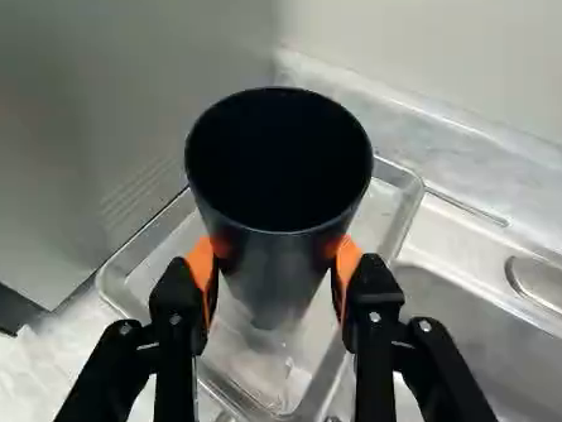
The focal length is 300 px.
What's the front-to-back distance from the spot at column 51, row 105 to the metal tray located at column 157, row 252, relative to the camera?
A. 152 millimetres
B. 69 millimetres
A.
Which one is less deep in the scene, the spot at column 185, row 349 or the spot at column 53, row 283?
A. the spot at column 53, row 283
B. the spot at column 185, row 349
B.
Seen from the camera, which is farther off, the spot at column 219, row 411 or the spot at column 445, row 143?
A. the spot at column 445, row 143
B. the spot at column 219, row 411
A.
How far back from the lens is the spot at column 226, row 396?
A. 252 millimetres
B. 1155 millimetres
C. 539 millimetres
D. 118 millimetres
A.
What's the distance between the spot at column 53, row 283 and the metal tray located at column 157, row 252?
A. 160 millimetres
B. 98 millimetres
B.
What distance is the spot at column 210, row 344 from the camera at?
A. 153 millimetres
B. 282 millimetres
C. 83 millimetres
B.
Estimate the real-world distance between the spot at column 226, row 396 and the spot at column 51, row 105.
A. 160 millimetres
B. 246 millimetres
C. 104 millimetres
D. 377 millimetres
B.
